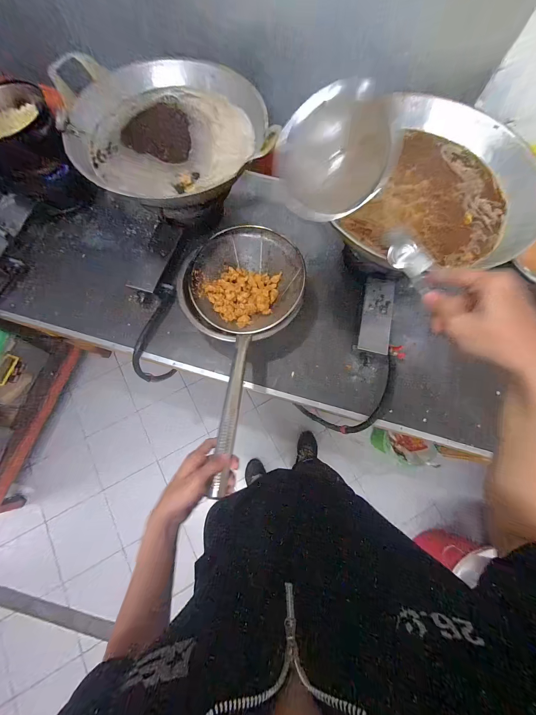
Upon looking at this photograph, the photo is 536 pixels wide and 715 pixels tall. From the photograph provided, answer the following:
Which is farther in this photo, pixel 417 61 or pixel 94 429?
pixel 94 429

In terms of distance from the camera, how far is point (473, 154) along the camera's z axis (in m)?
0.709

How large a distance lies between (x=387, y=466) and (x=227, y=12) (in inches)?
68.25

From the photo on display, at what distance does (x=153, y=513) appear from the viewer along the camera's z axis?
404 millimetres

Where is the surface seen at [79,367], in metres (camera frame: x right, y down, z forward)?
(-1.047, 0.053, 1.472)

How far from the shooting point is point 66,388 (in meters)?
1.440

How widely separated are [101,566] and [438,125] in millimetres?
2276

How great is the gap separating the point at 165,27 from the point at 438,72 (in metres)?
0.783

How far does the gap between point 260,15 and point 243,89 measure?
24.6cm

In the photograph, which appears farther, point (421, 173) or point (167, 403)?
point (167, 403)

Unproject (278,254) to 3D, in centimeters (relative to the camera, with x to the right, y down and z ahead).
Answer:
(3.1, -29.7, 76.2)

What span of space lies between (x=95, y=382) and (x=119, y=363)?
0.539 feet

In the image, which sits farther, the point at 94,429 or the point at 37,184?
the point at 94,429

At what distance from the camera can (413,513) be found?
1.197 m

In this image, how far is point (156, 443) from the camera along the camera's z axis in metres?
1.561

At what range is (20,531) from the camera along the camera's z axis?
4.338 ft

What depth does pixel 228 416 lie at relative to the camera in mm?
513

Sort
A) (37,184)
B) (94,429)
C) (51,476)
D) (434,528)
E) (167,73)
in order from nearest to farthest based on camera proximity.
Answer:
(167,73), (37,184), (434,528), (51,476), (94,429)

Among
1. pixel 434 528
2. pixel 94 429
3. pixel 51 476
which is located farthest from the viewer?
pixel 94 429

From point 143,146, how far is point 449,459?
4.977 ft

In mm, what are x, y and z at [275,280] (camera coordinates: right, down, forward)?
(20, -220, 757)

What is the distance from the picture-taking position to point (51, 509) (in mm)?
1387

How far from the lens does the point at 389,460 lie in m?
1.262
